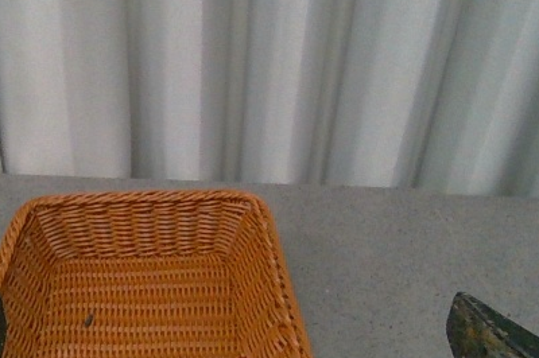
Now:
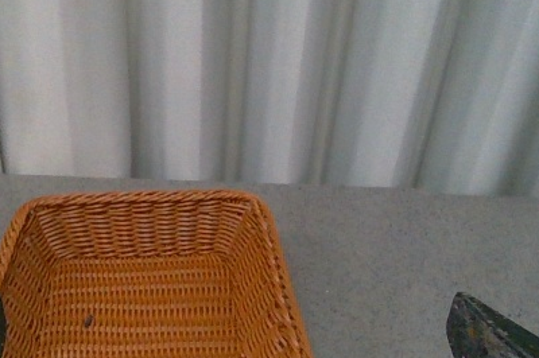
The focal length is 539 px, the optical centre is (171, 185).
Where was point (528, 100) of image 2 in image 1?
[528, 100]
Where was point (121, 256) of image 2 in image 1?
[122, 256]
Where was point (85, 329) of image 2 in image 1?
[85, 328]
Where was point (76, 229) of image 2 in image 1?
[76, 229]
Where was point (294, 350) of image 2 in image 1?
[294, 350]
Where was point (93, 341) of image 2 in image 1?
[94, 340]
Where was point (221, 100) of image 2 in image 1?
[221, 100]
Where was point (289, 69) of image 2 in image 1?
[289, 69]
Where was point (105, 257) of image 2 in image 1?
[105, 257]
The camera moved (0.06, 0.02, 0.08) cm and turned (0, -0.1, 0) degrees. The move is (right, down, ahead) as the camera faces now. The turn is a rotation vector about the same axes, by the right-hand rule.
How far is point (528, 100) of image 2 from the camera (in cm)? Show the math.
Same point in image 1: (528, 100)
Lens distortion: small
Without the rotation = (528, 100) rotated by (0, 0.1, 0) degrees = (529, 100)
Shift in x = 529 - 528 = 1 px, too small to triangulate
Estimated depth ~ 61.2 cm
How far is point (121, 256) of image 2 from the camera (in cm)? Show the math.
Same point in image 1: (122, 256)
Lens distortion: small
Without the rotation = (122, 256) rotated by (0, 0.1, 0) degrees = (123, 256)
Shift in x = 123 - 121 = 2 px, too small to triangulate
Estimated depth ~ 53.8 cm
